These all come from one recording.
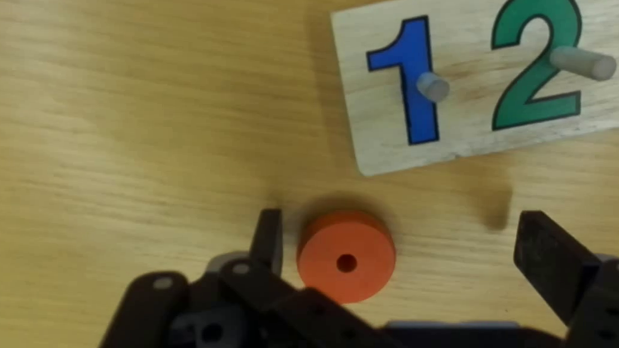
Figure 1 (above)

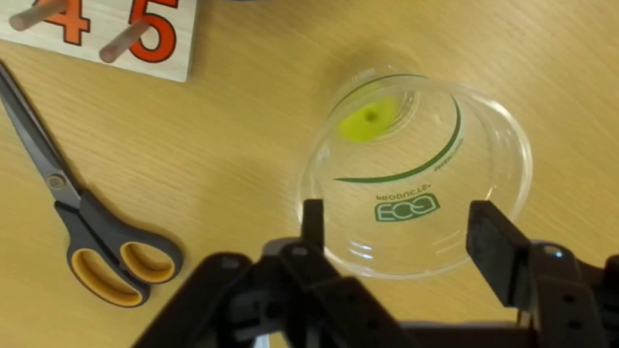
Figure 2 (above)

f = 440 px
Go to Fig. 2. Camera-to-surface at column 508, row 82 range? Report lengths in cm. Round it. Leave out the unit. 26
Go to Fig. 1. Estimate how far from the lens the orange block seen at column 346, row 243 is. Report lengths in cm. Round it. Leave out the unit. 16
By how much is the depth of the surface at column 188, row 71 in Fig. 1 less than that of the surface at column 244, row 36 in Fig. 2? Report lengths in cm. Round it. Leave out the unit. 10
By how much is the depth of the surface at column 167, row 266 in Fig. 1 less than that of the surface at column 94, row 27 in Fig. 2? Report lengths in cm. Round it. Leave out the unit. 6
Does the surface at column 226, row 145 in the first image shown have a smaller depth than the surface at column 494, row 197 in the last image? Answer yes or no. yes
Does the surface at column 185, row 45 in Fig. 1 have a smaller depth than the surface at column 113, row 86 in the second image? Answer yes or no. yes
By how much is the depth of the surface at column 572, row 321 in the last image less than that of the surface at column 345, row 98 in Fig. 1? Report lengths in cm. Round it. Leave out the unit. 6
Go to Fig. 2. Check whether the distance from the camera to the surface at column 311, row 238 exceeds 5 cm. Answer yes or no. yes
